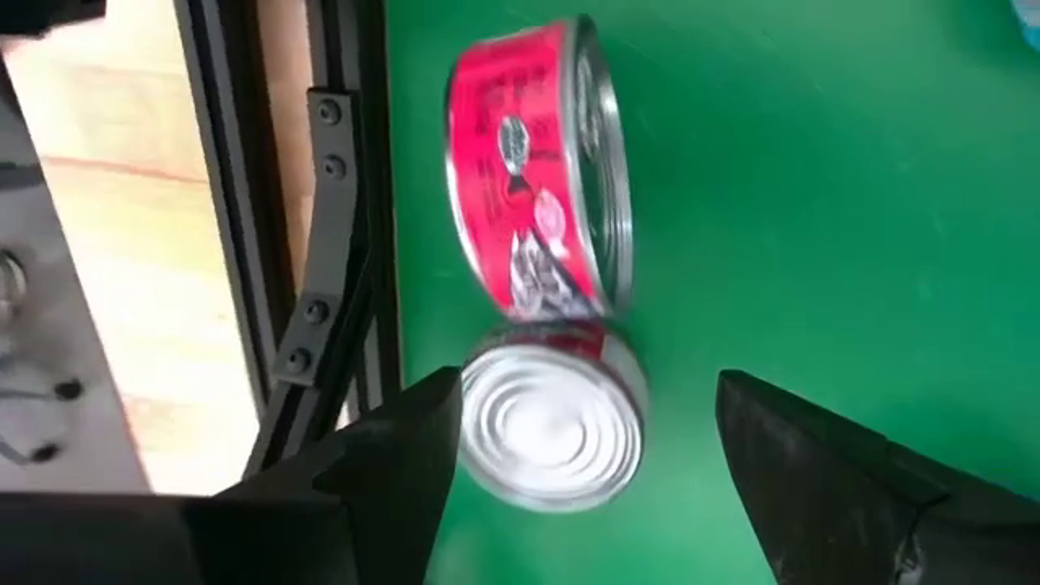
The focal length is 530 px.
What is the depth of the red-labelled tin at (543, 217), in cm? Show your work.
Physical size ≈ 6.9 cm
Edge pixels: (516, 34), (558, 317)
Size in pixels = √((558 - 516)² + (317 - 34)²) = 286 px
Depth = focal length × physical size / size in pixels = 530 × 6.9 / 286 = 12.8 cm
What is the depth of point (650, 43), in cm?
18.1
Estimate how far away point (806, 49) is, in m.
0.170
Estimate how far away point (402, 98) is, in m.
0.214
